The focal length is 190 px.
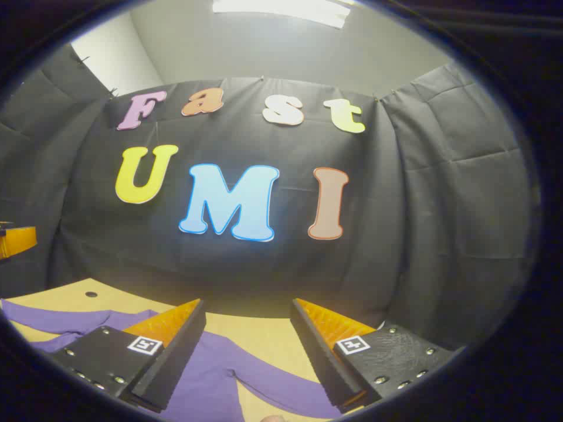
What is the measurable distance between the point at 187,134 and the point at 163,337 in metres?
0.823

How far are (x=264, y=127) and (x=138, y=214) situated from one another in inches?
25.52

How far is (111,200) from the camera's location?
0.559 metres

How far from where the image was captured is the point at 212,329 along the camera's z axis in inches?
17.35

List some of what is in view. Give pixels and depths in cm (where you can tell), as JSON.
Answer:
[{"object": "table", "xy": [263, 337], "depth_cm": 44.3}, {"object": "purple sleeve", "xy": [255, 375]}]

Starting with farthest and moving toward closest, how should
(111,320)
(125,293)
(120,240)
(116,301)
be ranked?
(120,240)
(125,293)
(116,301)
(111,320)

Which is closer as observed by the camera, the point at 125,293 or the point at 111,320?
the point at 111,320

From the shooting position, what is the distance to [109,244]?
0.526 m

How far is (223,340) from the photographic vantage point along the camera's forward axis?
38.6cm

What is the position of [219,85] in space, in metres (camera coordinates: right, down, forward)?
(-0.293, -0.765, 0.751)

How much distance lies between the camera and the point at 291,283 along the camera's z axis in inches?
24.84

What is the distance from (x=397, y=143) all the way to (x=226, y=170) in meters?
0.860

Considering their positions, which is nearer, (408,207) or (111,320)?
(111,320)

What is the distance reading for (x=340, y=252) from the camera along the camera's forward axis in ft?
2.230

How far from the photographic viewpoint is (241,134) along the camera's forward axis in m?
0.692

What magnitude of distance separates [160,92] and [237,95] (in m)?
0.493

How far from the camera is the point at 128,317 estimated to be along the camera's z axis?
0.321 m

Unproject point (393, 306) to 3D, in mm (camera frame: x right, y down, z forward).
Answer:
(522, 462, 626)
